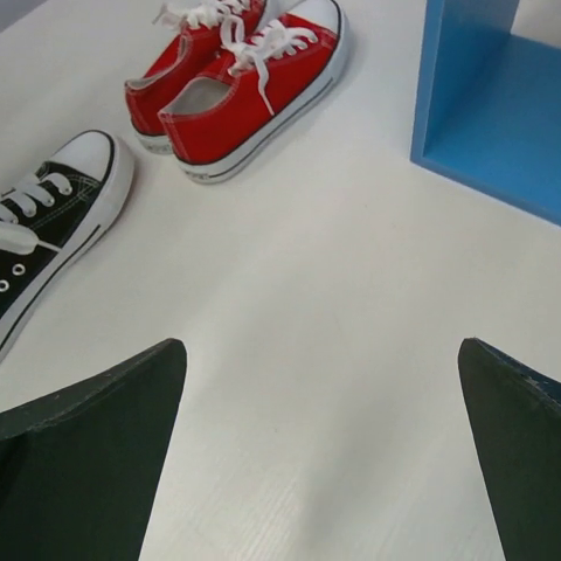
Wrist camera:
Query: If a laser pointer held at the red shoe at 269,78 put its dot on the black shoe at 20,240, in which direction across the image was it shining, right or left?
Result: Left.
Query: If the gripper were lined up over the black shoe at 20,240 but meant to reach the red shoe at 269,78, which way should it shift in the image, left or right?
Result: Right.
